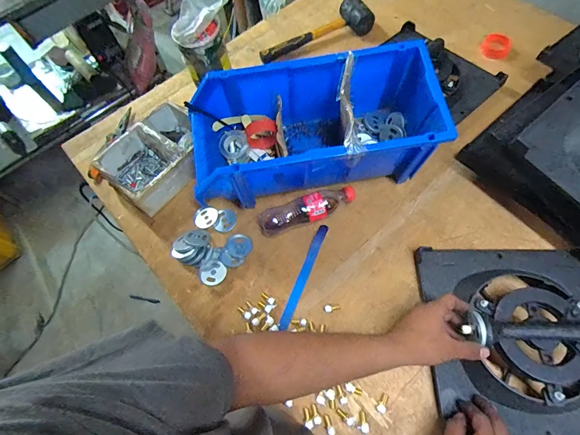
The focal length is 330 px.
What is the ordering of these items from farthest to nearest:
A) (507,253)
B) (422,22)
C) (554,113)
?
(422,22) → (507,253) → (554,113)

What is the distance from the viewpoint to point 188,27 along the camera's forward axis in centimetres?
72.7

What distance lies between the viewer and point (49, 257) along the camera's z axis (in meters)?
1.489

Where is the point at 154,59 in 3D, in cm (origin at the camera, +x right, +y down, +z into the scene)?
(-66.9, -78.0, 160.6)

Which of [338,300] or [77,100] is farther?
[77,100]

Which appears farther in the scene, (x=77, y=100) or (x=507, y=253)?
(x=77, y=100)

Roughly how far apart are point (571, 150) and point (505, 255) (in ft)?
0.655

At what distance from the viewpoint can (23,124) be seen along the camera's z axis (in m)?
1.361

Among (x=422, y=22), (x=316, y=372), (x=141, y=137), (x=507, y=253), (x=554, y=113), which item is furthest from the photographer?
(x=422, y=22)

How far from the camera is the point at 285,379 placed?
379 millimetres

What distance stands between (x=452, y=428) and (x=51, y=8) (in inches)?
63.42

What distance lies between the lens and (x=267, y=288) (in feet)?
1.990

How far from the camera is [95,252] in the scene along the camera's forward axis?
143.8cm

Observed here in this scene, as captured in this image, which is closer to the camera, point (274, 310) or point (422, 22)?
point (274, 310)

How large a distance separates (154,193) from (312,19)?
662 millimetres

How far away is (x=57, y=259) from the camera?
150.3cm

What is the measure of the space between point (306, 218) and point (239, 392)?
34.5 cm

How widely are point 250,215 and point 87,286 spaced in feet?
3.602

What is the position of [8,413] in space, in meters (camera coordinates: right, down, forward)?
(-0.148, 0.103, 0.171)

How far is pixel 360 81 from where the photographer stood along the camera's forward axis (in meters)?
0.641

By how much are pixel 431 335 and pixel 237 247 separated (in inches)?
14.48

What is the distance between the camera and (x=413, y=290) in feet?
1.928

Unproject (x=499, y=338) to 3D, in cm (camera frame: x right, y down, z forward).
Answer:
(29.5, 17.0, 46.1)
